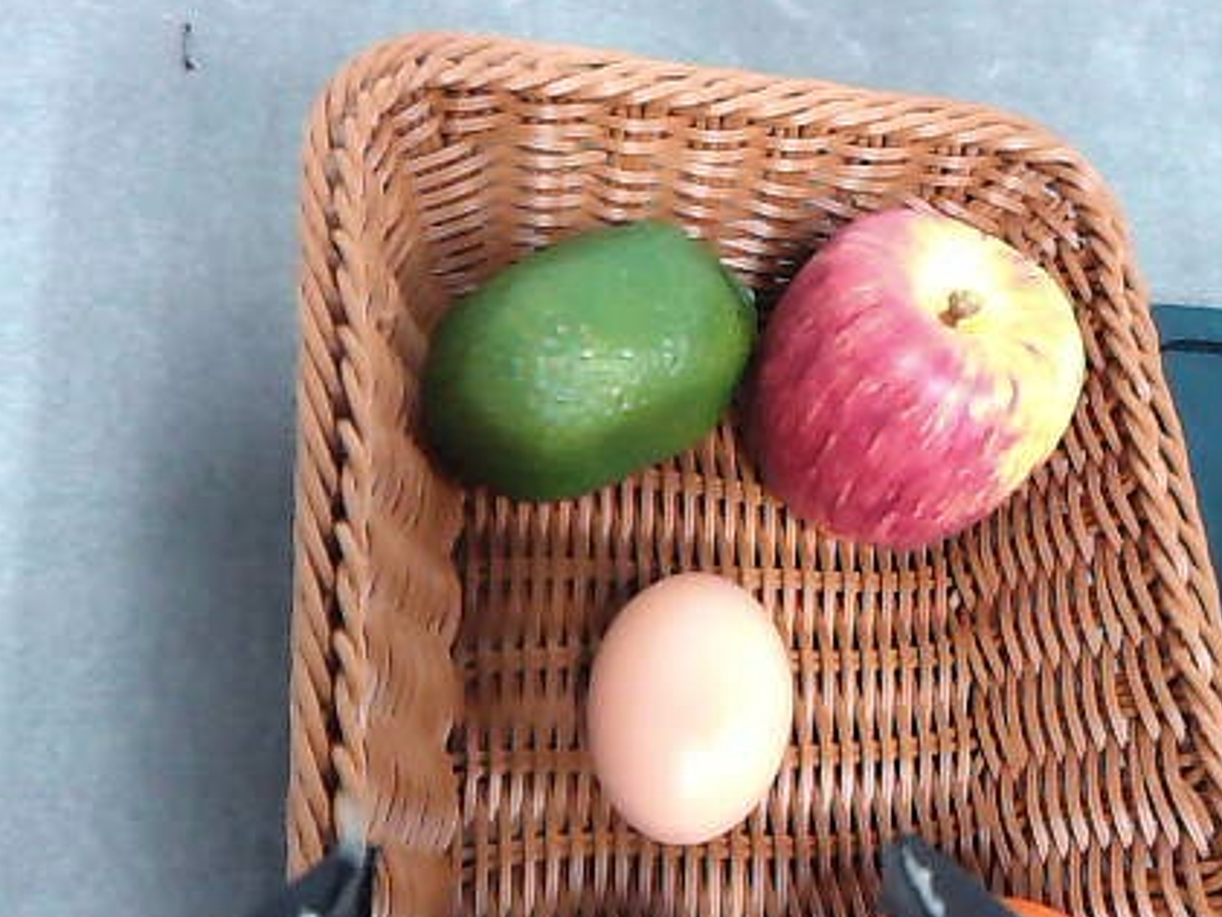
the green fruit z distance from camera ... 27.4 cm.
the red-yellow apple at (924, 361) z distance from camera ... 27.5 cm.
the wicker basket z distance from camera ... 31.9 cm.
the egg z distance from camera ... 27.2 cm.
the green fruit width, estimated ... 5.2 cm.
the red-yellow apple at (924, 361) est. width ... 6.8 cm.
